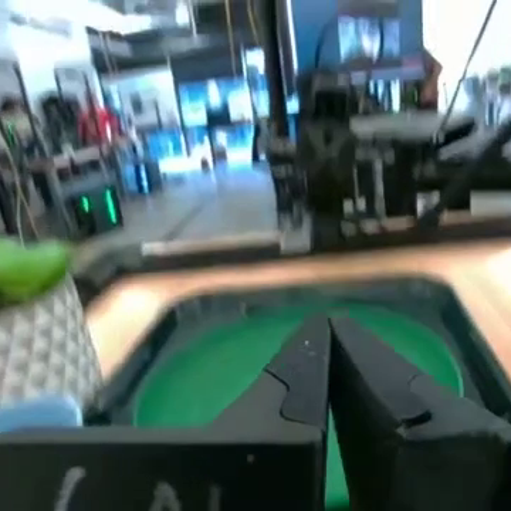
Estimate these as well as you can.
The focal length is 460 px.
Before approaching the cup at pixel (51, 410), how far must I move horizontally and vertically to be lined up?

14.6 cm to the left, 11.8 cm down.

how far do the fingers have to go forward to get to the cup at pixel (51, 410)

12.3 cm.

